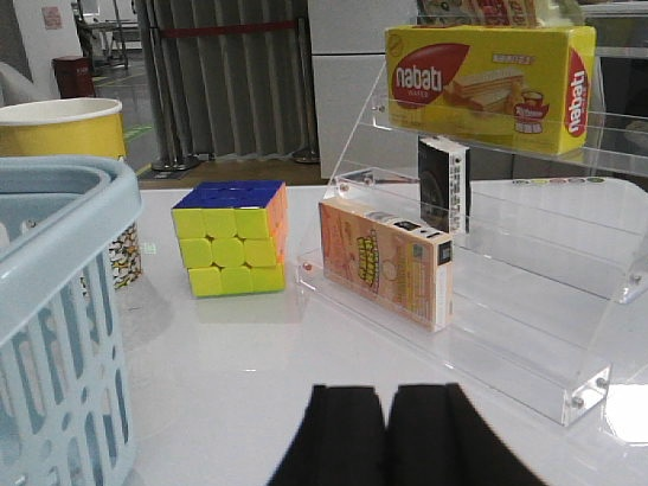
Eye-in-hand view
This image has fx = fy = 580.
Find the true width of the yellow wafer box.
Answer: 89 millimeters
